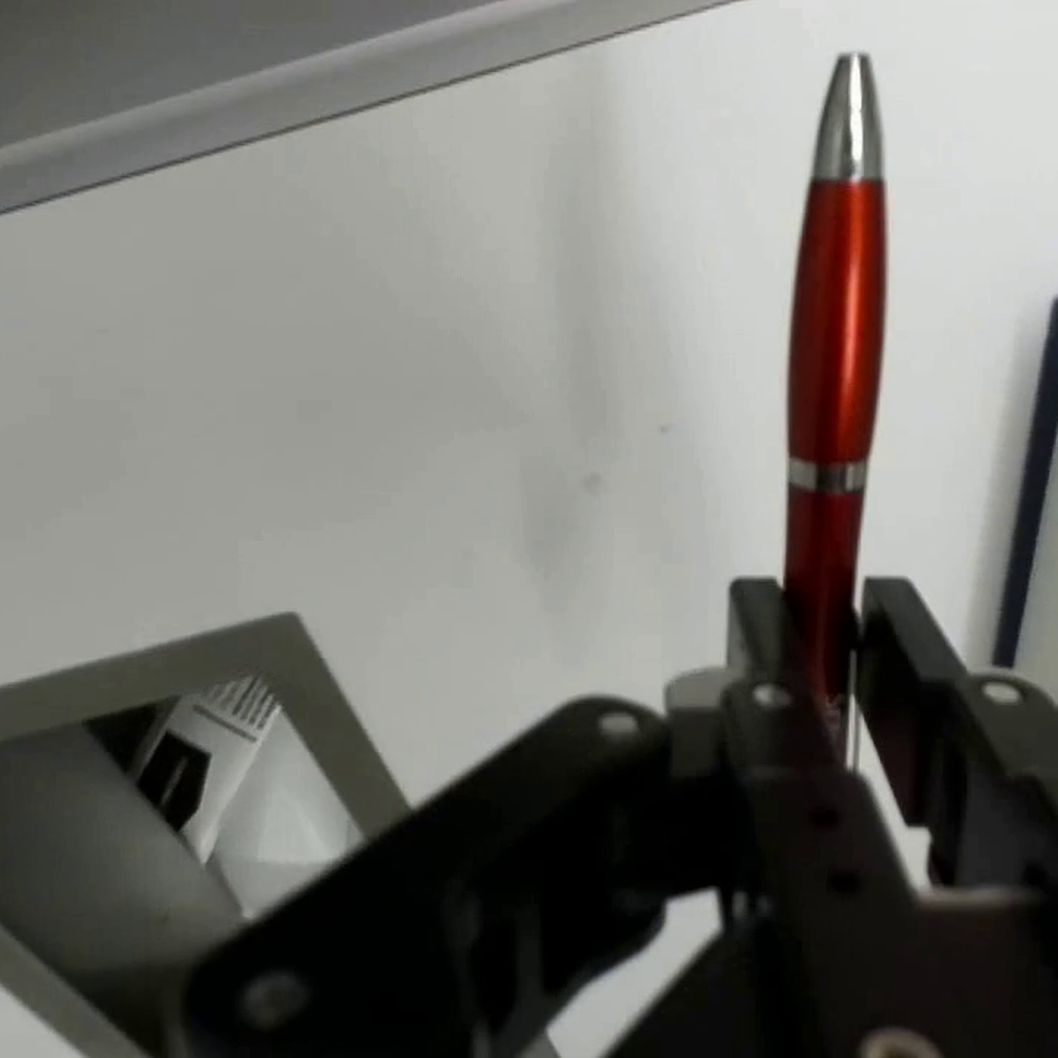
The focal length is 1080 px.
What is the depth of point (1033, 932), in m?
0.092
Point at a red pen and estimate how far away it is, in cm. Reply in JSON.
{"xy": [839, 252], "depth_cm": 15.2}
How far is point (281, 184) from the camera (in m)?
0.230
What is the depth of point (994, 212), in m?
0.250
